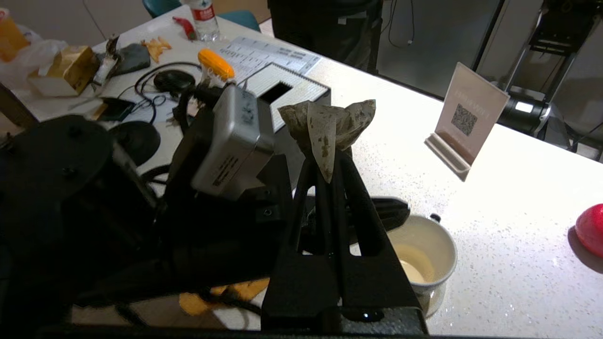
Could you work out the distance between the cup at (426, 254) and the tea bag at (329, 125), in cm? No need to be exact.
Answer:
36 centimetres
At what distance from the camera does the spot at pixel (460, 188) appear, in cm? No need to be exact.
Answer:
51 centimetres
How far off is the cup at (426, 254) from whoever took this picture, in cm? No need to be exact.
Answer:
41 centimetres
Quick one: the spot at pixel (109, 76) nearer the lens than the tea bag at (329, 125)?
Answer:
nope
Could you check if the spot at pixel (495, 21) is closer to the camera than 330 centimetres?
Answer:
yep
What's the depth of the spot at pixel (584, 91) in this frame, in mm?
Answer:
1454 millimetres
